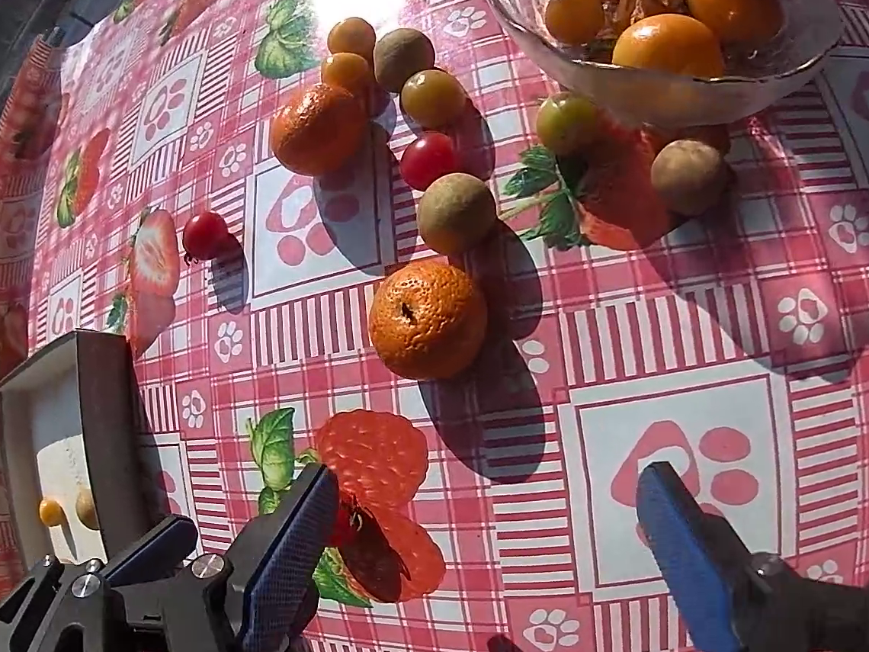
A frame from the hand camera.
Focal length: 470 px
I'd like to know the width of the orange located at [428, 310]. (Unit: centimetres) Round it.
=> 4 cm.
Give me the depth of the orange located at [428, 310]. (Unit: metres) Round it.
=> 0.13 m.
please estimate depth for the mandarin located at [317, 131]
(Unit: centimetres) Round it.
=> 15 cm.
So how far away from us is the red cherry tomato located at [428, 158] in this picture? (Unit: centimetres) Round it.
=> 15 cm.
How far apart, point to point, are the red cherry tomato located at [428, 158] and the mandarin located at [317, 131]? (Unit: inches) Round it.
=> 2 in.
